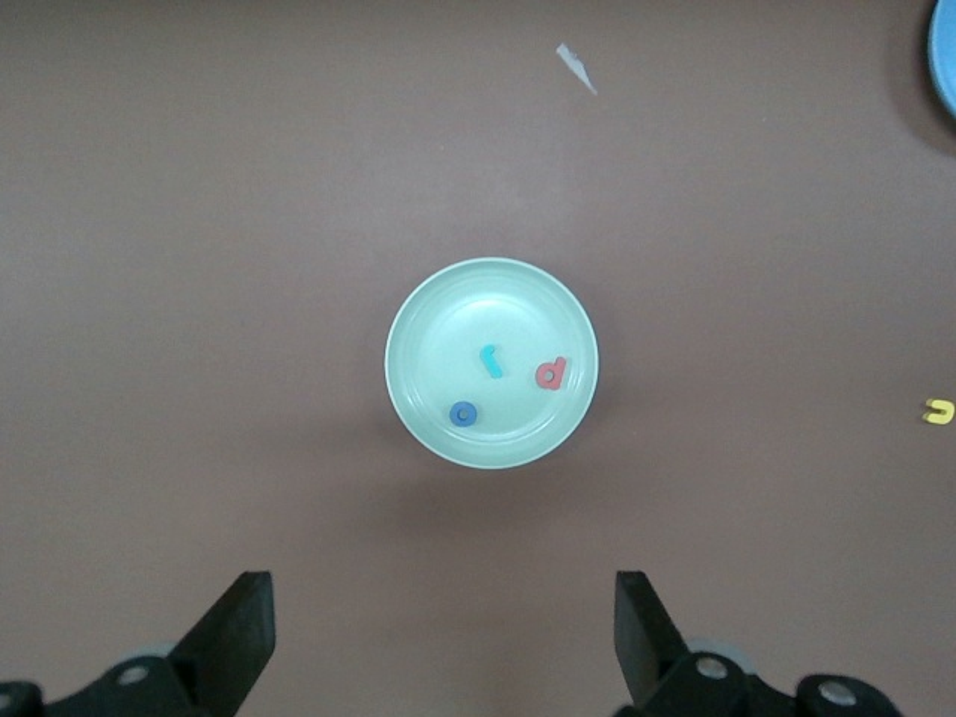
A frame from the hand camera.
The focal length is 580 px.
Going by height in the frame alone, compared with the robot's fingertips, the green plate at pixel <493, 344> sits higher.
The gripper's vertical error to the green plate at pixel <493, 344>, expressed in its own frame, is 4.8 centimeters up.
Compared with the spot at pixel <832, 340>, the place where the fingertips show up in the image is lower.
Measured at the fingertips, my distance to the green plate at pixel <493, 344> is 39.8 centimeters.
